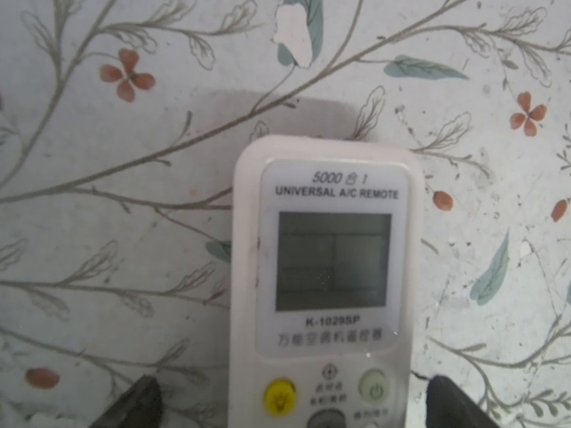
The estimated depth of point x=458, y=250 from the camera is 11.5 cm.
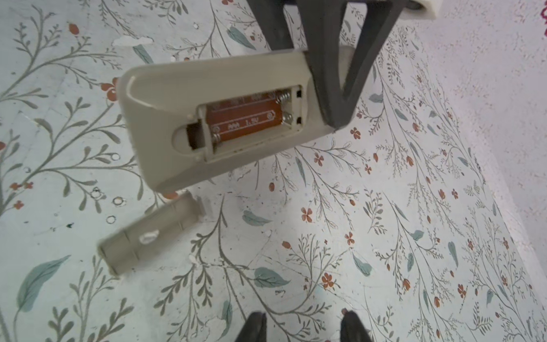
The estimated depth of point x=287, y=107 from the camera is 14.2 cm.
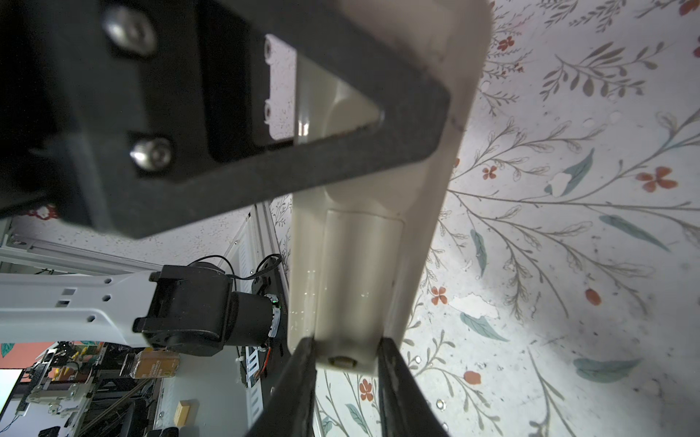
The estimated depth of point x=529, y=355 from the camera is 14.7 cm.
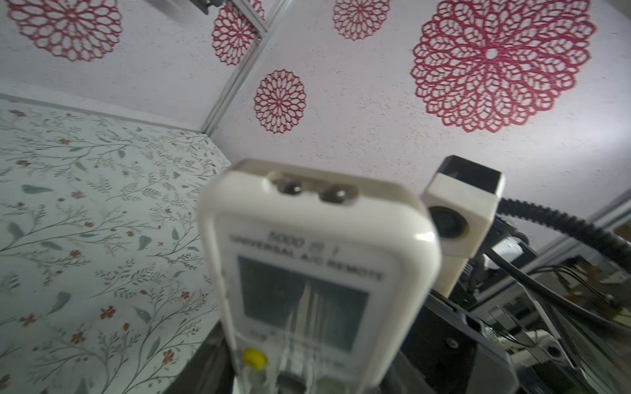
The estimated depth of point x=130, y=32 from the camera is 51.4 cm.
